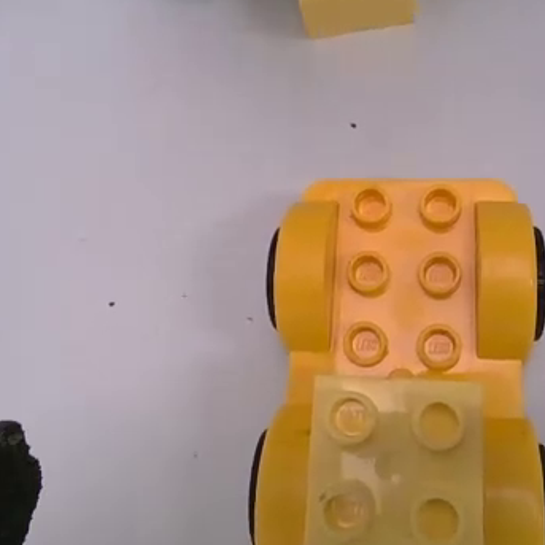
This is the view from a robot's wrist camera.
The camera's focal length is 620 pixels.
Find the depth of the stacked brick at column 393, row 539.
Approximately 109 mm
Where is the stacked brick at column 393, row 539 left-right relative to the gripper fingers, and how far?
11 mm right
